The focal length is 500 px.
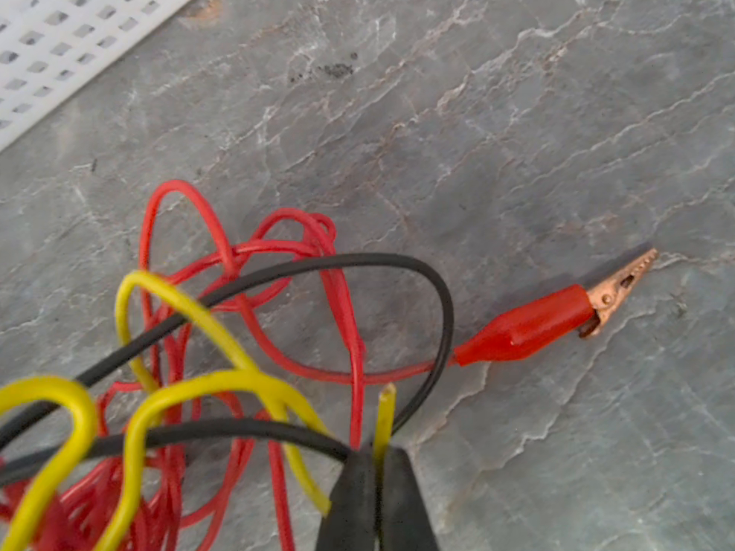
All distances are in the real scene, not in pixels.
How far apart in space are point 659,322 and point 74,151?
22.8 centimetres

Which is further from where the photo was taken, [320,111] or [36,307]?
[36,307]

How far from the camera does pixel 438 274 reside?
0.559 ft

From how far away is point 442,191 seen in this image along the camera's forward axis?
0.171 metres

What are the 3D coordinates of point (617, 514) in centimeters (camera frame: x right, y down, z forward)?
(7.3, 6.3, 15.6)

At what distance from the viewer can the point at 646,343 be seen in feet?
0.509

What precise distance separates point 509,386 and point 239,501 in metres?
0.098

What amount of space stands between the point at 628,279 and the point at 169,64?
0.188 m

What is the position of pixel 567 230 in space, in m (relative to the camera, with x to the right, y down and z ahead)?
(0.065, -0.014, 0.161)

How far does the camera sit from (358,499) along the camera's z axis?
83 mm

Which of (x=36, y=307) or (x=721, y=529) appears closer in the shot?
(x=721, y=529)

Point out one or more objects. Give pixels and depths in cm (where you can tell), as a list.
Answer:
- yellow cable (385, 413)
- red clip (549, 322): 15.6 cm

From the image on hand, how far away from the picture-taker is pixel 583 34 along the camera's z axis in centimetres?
16.2

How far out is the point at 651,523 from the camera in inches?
6.05

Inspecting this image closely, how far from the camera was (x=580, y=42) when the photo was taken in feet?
0.532

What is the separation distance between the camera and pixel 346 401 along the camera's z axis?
6.92 inches

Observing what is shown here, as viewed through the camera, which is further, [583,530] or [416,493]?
[583,530]

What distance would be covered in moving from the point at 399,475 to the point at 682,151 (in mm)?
134
